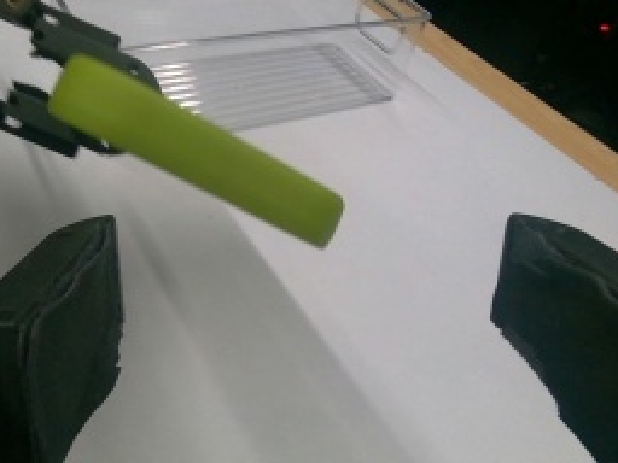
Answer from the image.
Q: Depth reading at point x=312, y=415? (Unit: metres)
A: 0.237 meters.
Q: What distance separates point x=399, y=107 from the camera? (Unit: metres)
A: 0.436 meters.
Q: whether point x=259, y=440 is farther from the viewer than point x=469, y=276
Answer yes or no.
A: No.
